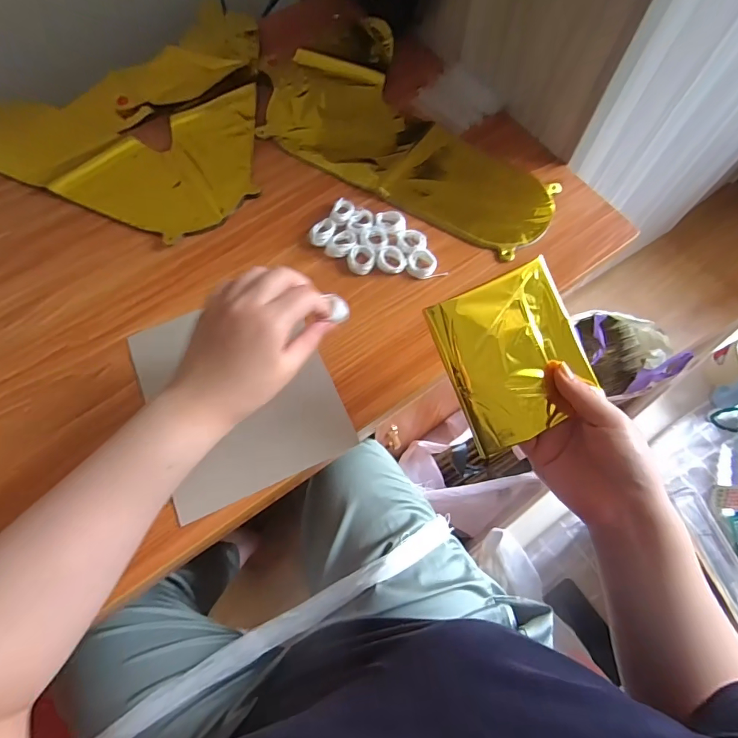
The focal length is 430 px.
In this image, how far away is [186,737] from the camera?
465 mm

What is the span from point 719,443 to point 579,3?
0.667m

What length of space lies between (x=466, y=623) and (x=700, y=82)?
699 mm

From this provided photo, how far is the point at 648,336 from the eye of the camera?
40.27 inches

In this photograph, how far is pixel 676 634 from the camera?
0.315 meters

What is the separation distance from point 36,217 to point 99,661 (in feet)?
1.648

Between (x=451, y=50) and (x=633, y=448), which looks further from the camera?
(x=451, y=50)

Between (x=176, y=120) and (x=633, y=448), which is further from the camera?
(x=176, y=120)

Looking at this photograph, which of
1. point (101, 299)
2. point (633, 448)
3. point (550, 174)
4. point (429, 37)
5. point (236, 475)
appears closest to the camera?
point (633, 448)

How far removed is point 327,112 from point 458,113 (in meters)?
0.159

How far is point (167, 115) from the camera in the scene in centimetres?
51.9

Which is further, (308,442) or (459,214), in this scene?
(459,214)

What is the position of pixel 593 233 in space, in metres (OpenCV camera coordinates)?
(0.240, -0.145, 0.459)

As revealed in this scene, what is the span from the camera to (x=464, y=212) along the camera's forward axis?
47.2 centimetres

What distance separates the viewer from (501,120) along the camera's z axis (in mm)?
511

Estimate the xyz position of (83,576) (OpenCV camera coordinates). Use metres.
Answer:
(-0.181, 0.131, 0.272)

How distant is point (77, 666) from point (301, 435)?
1.279ft

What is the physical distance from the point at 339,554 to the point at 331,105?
1.831 feet

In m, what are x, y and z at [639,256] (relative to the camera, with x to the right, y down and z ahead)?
(0.834, -0.346, 1.324)

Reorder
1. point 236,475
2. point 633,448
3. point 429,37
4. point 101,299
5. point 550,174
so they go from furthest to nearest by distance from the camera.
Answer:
point 429,37 → point 550,174 → point 101,299 → point 236,475 → point 633,448

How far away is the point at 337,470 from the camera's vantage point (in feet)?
1.874

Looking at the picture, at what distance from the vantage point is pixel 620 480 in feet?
1.016

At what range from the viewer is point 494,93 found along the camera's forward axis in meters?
0.515
